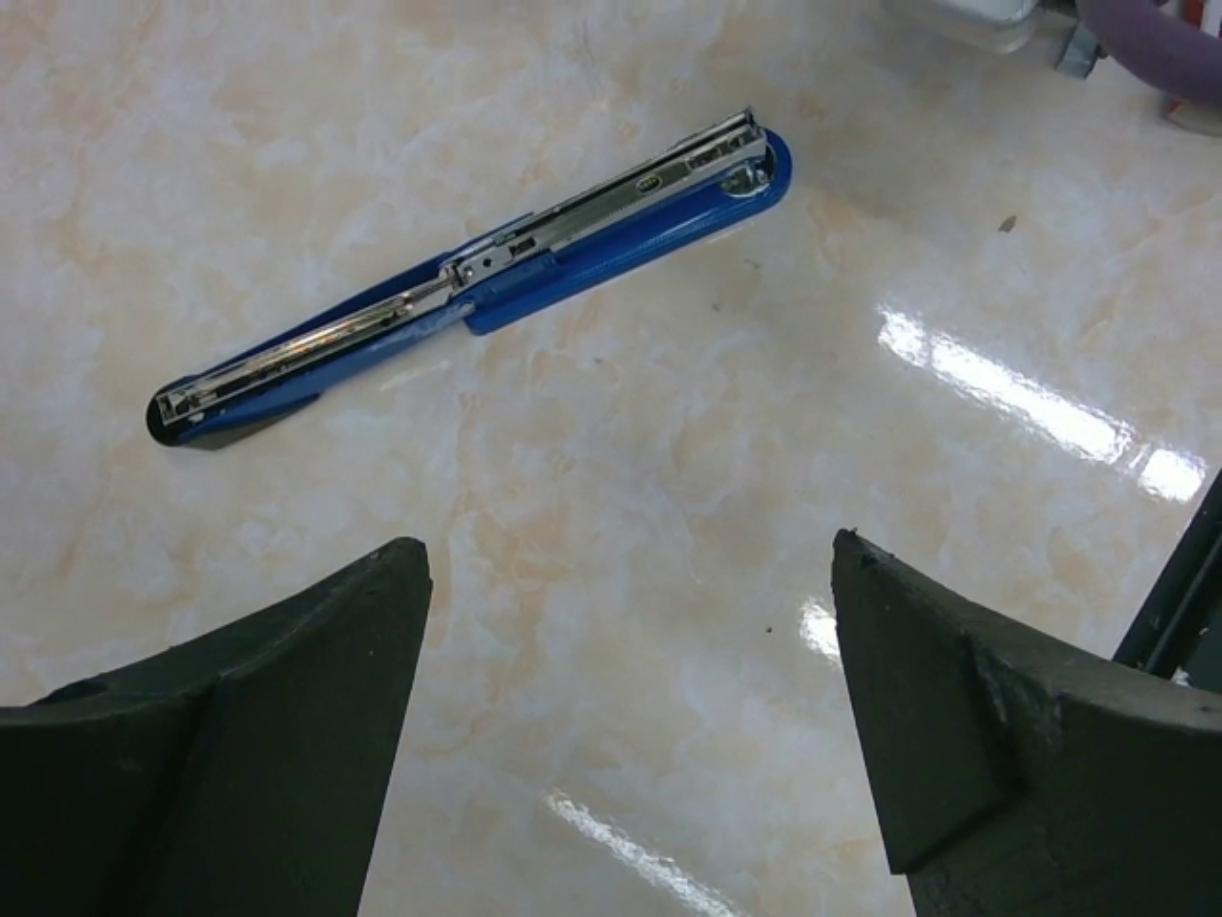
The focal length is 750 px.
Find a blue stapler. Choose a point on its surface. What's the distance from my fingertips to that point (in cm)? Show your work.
Where the fingertips would meet: pixel (625, 556), depth ~ 14.9 cm
Blue stapler: pixel (728, 172), depth ~ 29.4 cm
Ahead = object depth - fingertip depth = 29.4 - 14.9 = 14.5 cm
Right of the fingertips ~ 4.2 cm
Down from the fingertips ~ -13.2 cm
Distance = sqrt(ahead**2 + right**2 + down**2) = sqrt(14.5**2 + 4.2**2 + (-13.2)**2) = 20.1 cm
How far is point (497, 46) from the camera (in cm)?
34.0
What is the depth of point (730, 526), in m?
0.30
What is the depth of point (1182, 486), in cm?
27.8
